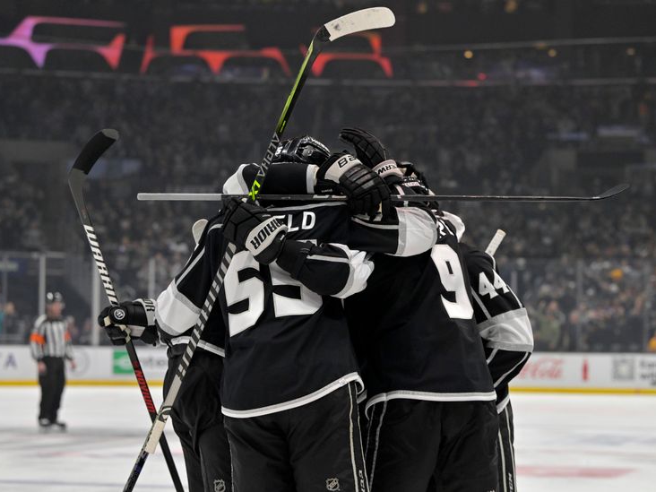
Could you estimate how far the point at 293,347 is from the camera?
5110 mm

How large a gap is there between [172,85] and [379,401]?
1489 inches

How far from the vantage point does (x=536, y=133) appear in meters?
41.8

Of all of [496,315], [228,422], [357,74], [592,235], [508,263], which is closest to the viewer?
[228,422]

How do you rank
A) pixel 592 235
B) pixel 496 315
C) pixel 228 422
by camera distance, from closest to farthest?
pixel 228 422 < pixel 496 315 < pixel 592 235

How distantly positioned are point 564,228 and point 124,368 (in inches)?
436

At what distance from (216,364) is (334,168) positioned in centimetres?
92

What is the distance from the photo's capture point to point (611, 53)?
4278 cm

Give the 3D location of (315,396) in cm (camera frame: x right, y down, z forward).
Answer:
(-3, 36, 505)

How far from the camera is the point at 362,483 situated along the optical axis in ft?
16.7

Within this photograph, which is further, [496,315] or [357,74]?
[357,74]

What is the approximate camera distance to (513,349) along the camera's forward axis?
20.8ft

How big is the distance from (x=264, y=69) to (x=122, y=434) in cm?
2722

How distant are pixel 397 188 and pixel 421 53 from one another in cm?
3869

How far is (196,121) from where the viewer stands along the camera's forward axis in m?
42.4

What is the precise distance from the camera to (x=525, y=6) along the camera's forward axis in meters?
43.9

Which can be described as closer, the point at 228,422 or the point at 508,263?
the point at 228,422

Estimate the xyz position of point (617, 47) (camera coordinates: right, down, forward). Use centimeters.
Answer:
(581, -398, 4275)

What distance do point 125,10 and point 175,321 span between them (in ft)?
128

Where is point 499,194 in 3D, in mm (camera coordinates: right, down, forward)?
(3072, -930, 38047)

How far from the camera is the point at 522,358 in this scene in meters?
6.40

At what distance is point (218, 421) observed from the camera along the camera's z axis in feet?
19.7
